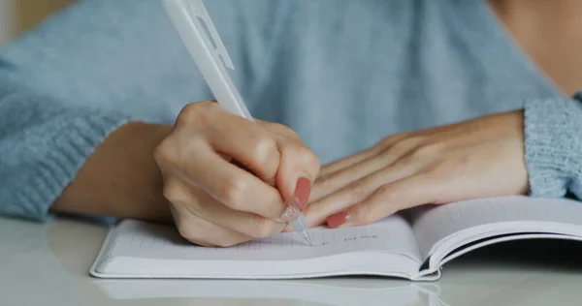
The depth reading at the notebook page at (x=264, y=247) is 50 cm.
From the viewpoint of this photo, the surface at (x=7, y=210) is 59 cm away.
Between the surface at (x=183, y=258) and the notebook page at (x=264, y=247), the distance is 4 cm.
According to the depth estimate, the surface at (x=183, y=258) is 48 cm from the camera.
